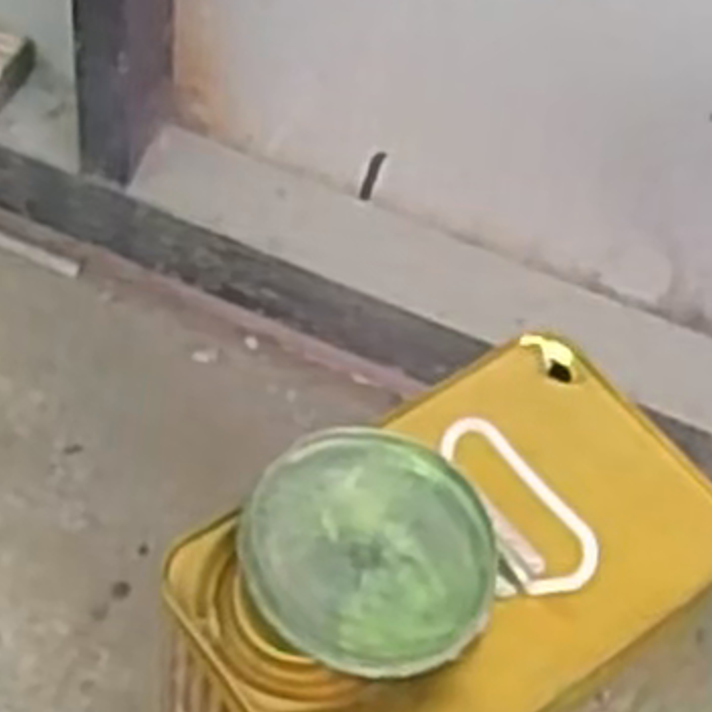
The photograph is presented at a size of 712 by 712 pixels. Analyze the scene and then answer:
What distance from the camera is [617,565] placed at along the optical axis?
1.648 feet

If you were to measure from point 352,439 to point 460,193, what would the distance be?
22.3 cm

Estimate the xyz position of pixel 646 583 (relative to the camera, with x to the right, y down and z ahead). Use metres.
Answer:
(0.090, 0.071, 0.501)

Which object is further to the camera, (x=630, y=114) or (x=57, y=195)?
(x=57, y=195)

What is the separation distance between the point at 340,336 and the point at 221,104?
12.1 centimetres

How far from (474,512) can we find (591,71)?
21.2 centimetres

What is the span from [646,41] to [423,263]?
158mm

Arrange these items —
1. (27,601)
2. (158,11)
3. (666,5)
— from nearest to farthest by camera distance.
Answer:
(666,5), (158,11), (27,601)

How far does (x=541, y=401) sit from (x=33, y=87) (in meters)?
0.331

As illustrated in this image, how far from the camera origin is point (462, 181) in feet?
2.284

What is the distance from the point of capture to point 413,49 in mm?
651

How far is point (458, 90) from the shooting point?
65.9cm

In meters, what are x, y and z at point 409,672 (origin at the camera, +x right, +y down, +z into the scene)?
(0.015, 0.091, 0.464)

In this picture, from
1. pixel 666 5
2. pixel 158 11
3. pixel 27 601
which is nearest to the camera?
pixel 666 5

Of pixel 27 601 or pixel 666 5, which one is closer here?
pixel 666 5

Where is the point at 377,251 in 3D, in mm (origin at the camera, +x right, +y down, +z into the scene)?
(10, -47, 717)

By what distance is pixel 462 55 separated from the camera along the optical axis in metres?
0.645

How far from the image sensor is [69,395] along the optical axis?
81.3cm

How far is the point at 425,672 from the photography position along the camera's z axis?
0.470 meters

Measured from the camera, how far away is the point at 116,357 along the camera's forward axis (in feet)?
2.715

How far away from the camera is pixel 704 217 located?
2.174 feet

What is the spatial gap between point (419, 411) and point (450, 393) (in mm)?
12
